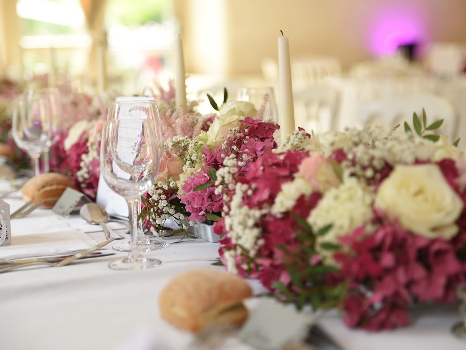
> From the image, estimate how long the wine glass at (130, 175) really is. Measure in centimetres. Round it. Don't use digits.
Eighteen centimetres.
> How big is the bread roll at (204, 299) along its longest side, in centimetres? Round it. Don't use digits.
Nine centimetres.
> Pick the nearer of the place card at (67, 201) and the wine glass at (130, 175).
The wine glass.
> How wide does the bread roll at (204, 299) measure, in centimetres? Round it. Don't use digits.
Six centimetres.
> For this image, determine the depth of the bread roll at (204, 299). Measure in centimetres. Round it. Don't use digits.
Eighty-six centimetres.
> which one is more distant the floral centerpiece at (350, 221) or the silver spoon at (98, 218)
The silver spoon.
> how wide the wine glass at (130, 175) is, in centimetres? Round it. Don't use digits.
Six centimetres.
